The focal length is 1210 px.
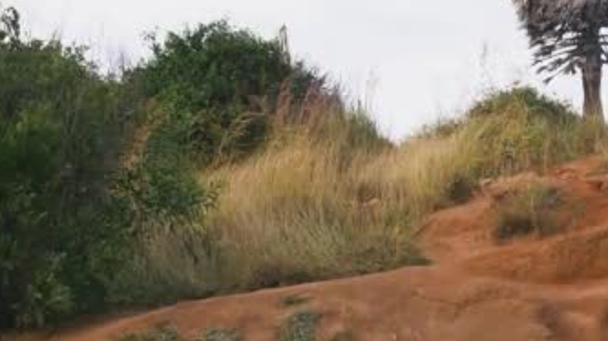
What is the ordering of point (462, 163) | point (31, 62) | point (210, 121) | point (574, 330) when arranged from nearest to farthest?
point (574, 330)
point (31, 62)
point (462, 163)
point (210, 121)

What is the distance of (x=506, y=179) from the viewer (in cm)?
1149

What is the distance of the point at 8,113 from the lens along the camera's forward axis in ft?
32.1

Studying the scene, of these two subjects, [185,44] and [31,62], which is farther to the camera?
[185,44]

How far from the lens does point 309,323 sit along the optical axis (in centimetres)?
871

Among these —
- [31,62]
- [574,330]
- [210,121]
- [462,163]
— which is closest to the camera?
[574,330]

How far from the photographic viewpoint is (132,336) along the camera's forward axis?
870 cm

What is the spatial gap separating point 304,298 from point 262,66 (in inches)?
332

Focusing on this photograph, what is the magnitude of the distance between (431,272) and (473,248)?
1.32m

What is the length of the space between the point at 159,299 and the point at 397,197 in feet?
11.2

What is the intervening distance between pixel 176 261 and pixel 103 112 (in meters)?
1.57

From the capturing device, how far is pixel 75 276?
367 inches

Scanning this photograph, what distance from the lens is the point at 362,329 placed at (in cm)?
871

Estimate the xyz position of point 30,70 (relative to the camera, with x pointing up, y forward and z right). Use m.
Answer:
(0.81, 10.00, -2.21)

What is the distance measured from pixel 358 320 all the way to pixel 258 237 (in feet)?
7.95

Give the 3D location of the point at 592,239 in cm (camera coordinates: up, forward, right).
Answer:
(-56, 974, 235)

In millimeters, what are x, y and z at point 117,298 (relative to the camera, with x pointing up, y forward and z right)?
(-1053, 10031, -1530)

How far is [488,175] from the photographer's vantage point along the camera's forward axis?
13000mm

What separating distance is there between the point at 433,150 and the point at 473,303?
186 inches

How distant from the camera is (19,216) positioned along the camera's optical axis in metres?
8.94

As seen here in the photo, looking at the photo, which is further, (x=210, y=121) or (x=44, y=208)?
(x=210, y=121)

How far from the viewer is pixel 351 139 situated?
15191 millimetres

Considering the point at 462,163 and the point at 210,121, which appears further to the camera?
the point at 210,121
